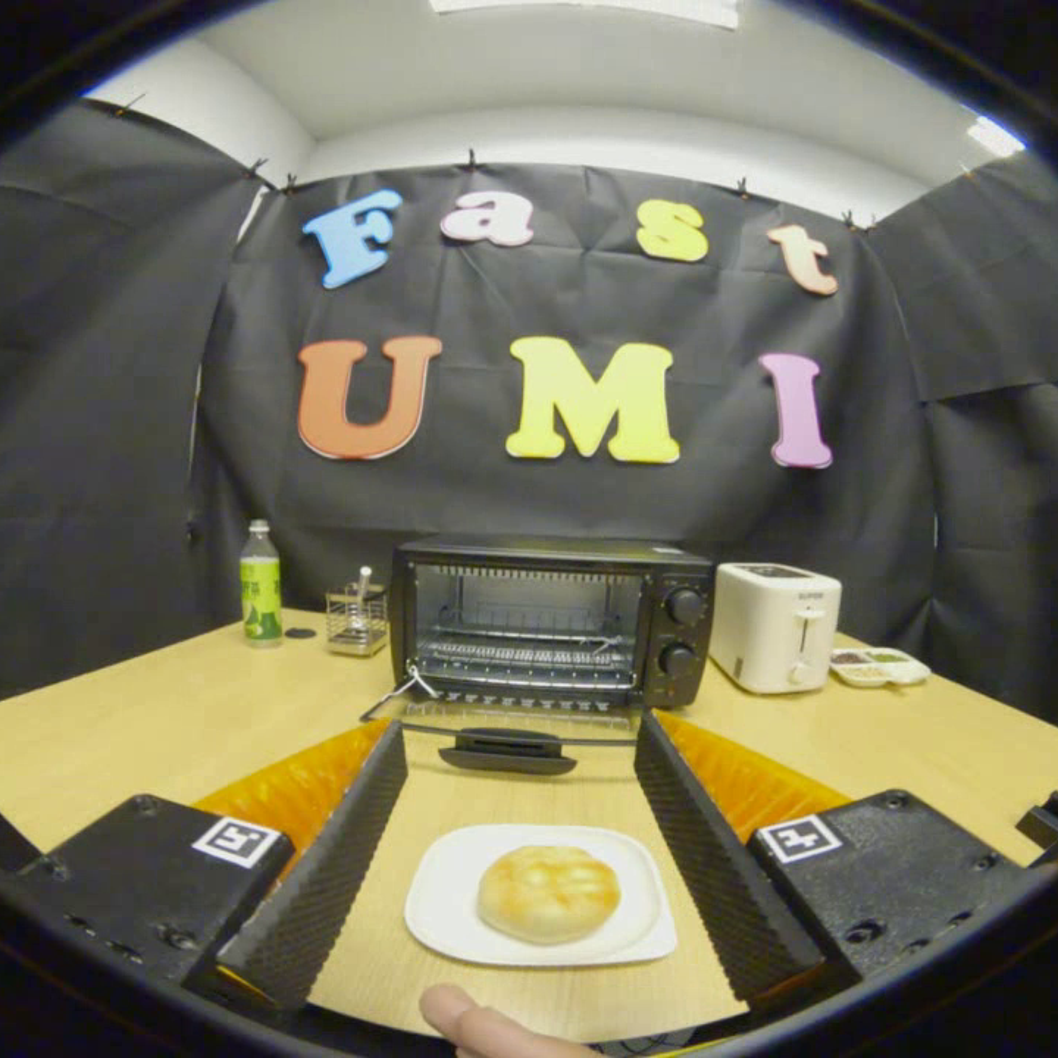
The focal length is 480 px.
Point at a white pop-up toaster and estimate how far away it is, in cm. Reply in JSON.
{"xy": [775, 600], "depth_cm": 49.8}
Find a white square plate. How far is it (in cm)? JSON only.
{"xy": [441, 886], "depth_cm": 21.2}
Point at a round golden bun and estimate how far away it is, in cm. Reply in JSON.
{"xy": [545, 891], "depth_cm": 18.9}
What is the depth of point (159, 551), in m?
0.768
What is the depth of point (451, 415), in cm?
90.2
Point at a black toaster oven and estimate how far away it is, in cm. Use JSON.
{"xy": [559, 622], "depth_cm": 67.9}
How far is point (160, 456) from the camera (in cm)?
74.6
